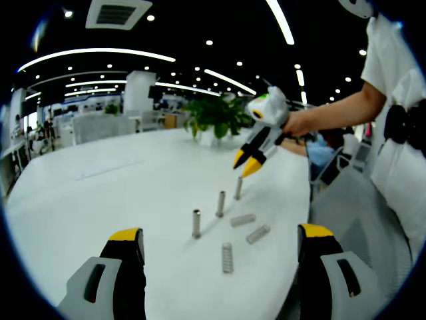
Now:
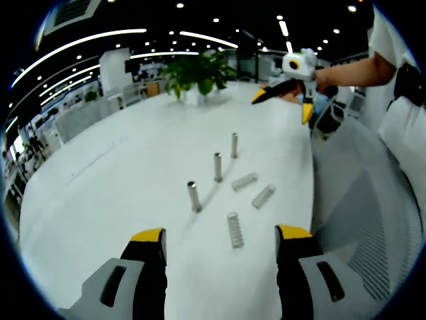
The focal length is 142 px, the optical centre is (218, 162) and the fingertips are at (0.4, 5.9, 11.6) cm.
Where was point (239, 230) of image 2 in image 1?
[231, 259]
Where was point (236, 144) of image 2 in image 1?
[240, 187]
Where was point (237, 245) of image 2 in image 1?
[227, 271]
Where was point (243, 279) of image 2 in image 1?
[228, 300]
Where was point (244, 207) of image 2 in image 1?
[239, 240]
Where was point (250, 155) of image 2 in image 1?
[252, 199]
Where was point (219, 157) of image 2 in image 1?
[224, 195]
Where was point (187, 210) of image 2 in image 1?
[187, 234]
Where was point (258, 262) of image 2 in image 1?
[244, 288]
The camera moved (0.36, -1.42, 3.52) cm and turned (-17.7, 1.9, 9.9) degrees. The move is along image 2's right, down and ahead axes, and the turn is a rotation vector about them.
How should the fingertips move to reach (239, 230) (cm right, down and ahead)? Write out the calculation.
In image 1: (231, 259)
Lens distortion: too large to triangulate
Estimated depth: about 18.4 cm
Right of the camera: about 3.0 cm
Down from the camera: about 9.6 cm
From the fingertips = (right, down, depth) - fingertips = (3.0, 9.6, 18.4) - (0.4, 5.9, 11.6) = (2.6, 3.7, 6.8) cm
Is that point where the fingertips would close? no
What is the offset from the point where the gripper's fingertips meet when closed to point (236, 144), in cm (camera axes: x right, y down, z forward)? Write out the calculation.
In image 1: (240, 187)
Lens distortion: small
Without the rotation = (240, 187) rotated by (17.7, -1.9, -9.9) degrees = (235, 139)
Parallax in y = 139 - 144 = -5 px, too small to triangulate
Estimated depth: about 30.0 cm
Right of the camera: about 3.9 cm
Down from the camera: about -4.0 cm
From the fingertips = (right, down, depth) - fingertips = (3.9, -4.0, 30.0) - (0.4, 5.9, 11.6) = (3.5, -9.9, 18.4) cm
Is that point where the fingertips would close? no
